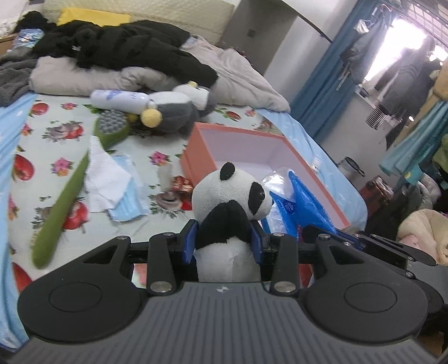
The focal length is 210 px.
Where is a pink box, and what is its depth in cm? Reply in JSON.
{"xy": [259, 153], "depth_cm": 64.8}
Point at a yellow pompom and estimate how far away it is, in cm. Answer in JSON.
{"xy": [151, 116], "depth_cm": 48.4}
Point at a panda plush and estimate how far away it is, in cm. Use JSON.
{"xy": [229, 198], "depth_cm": 14.2}
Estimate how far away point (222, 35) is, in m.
1.86
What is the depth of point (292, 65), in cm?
206.3
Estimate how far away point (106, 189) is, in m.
0.39
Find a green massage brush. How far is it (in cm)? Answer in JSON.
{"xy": [111, 129], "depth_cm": 45.9}
